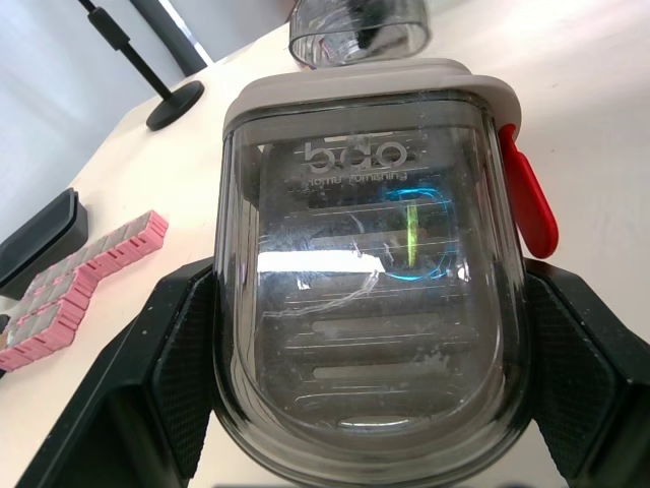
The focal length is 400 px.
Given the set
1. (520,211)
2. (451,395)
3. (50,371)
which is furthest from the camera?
(50,371)

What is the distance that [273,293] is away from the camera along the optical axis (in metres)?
0.082

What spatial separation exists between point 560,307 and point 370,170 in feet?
0.153

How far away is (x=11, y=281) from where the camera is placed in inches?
15.91

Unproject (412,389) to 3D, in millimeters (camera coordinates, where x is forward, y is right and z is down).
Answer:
(73, 16, 27)

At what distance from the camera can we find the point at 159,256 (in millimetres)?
330

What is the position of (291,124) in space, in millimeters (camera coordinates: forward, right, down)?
(92, -8, -28)

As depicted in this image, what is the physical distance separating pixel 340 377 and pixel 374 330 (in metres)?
0.011

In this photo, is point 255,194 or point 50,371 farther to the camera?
point 50,371

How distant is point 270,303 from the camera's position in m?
0.081

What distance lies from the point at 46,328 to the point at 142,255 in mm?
89

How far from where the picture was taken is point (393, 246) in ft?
0.275

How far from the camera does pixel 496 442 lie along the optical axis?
7.2 cm

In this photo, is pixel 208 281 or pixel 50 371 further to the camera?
pixel 50 371

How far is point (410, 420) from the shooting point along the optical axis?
2.82 inches

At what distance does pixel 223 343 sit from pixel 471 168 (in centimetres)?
6.4

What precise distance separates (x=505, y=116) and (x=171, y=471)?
0.101 metres

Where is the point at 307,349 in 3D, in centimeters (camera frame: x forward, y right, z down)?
(7.8, -0.4, 2.1)

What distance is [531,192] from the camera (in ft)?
0.318

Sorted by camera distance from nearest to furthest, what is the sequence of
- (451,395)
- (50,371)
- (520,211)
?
(451,395)
(520,211)
(50,371)

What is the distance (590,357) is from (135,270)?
1.115 ft

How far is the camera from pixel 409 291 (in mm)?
80

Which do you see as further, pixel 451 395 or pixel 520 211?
pixel 520 211
